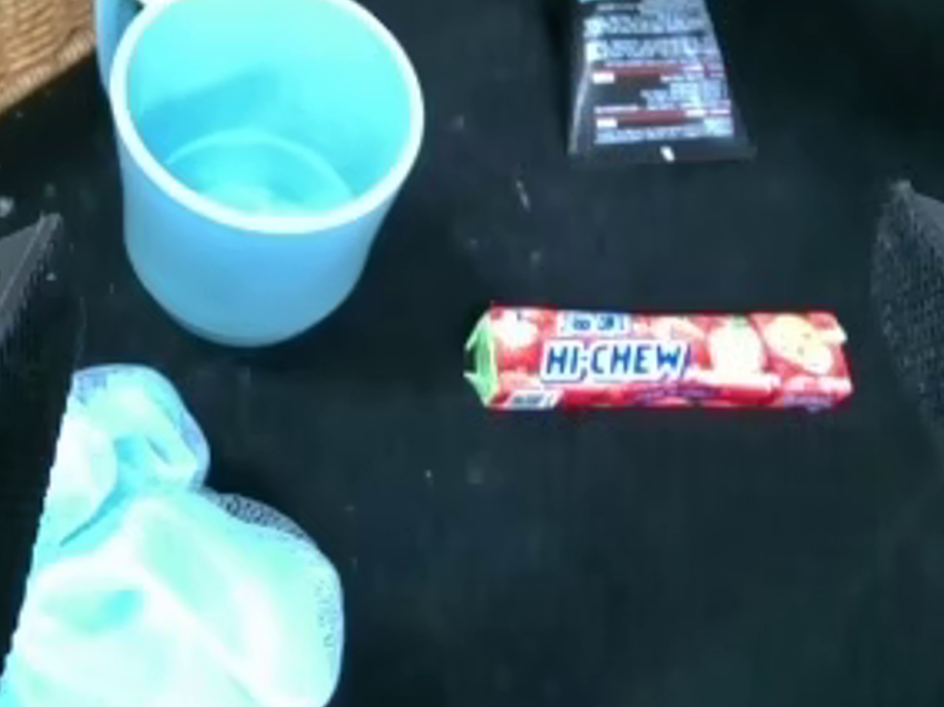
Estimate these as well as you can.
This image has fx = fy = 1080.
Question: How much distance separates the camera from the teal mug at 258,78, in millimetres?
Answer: 318 mm

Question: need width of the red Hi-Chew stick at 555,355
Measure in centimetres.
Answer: 2.9 cm

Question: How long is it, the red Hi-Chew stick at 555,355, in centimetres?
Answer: 12.9 cm

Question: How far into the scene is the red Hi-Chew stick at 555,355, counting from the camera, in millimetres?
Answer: 340 mm

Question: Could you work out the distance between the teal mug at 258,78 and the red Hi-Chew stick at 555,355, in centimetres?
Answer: 12.5 cm

